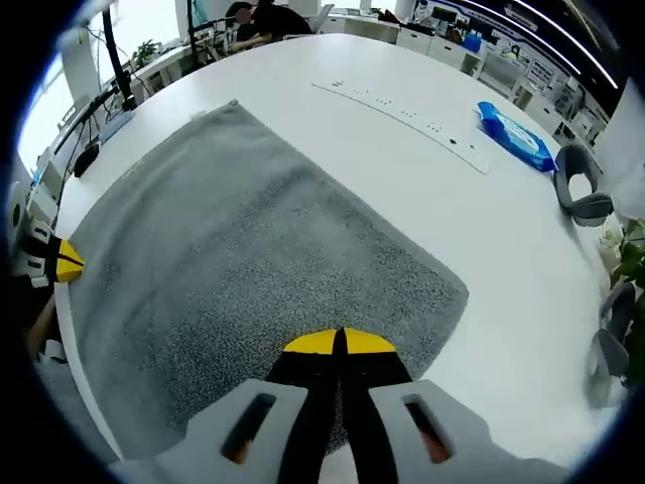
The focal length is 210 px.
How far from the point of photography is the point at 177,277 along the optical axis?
123mm

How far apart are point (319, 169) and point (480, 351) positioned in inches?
7.74

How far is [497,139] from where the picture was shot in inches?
9.79

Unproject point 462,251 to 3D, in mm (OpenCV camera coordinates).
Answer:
(106, 13, 153)

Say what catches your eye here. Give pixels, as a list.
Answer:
- blue packet (516,135)

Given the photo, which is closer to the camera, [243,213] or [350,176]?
[243,213]

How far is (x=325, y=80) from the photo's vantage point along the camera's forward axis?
0.292 metres

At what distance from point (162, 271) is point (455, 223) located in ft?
0.800

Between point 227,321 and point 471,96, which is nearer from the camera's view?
point 227,321

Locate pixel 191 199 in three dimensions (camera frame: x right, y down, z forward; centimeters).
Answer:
(-12.3, -3.2, 15.4)

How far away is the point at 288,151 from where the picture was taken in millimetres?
184

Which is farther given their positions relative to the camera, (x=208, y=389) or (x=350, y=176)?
(x=350, y=176)

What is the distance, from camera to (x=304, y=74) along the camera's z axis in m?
0.306

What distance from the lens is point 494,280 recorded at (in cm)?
14.1

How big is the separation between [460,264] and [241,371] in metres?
0.173

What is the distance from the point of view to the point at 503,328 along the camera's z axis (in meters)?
0.122

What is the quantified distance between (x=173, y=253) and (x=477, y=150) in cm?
35.8

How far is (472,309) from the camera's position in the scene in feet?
0.428
